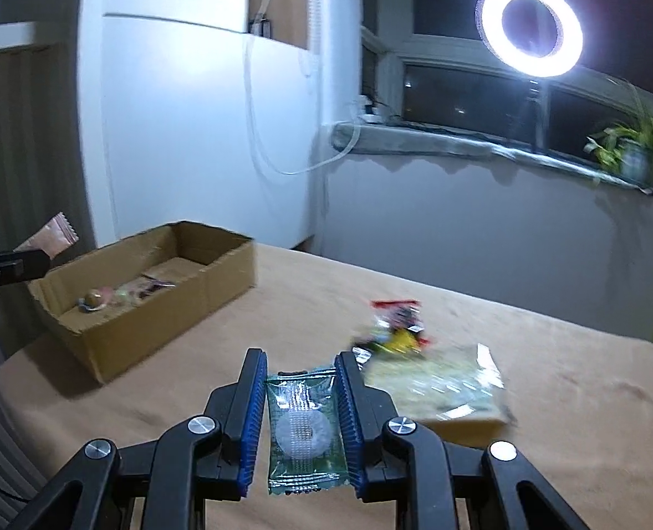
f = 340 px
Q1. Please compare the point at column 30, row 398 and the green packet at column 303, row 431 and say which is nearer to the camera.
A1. The green packet at column 303, row 431.

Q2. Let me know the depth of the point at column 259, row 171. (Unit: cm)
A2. Approximately 70.5 centimetres.

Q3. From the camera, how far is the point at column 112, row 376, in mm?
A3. Approximately 262 millimetres.

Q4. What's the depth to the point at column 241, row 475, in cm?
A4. Approximately 6.4 centimetres.

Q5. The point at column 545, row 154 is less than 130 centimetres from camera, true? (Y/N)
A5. Y.

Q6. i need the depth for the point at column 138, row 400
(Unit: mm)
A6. Approximately 246 millimetres.

